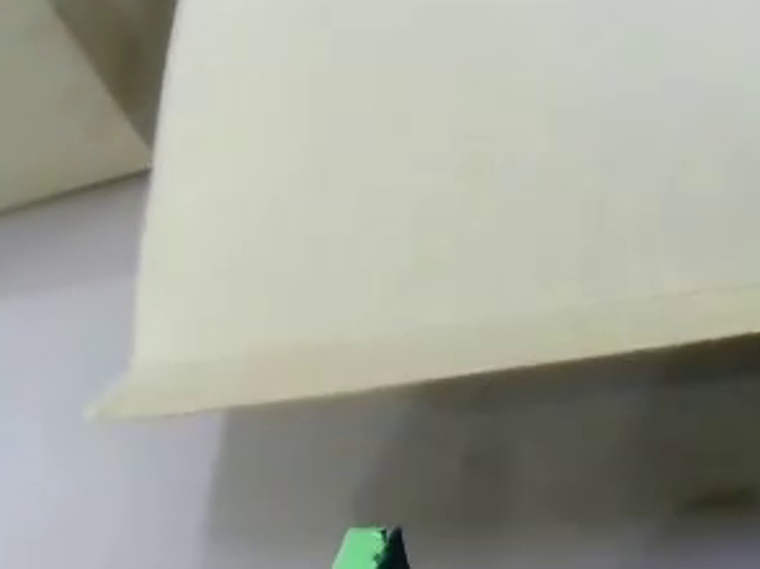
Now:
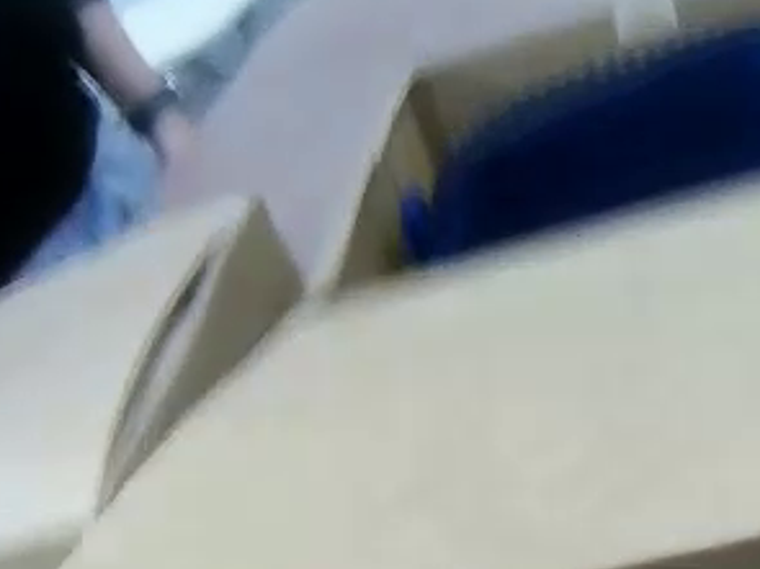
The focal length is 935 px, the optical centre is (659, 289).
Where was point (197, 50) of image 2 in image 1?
out of view
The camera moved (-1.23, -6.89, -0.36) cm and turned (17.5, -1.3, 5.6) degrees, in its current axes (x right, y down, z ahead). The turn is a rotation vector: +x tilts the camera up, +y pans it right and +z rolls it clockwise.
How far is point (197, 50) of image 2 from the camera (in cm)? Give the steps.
Match in image 1: out of view, so can't triangulate
Depth ≈ 112.9 cm
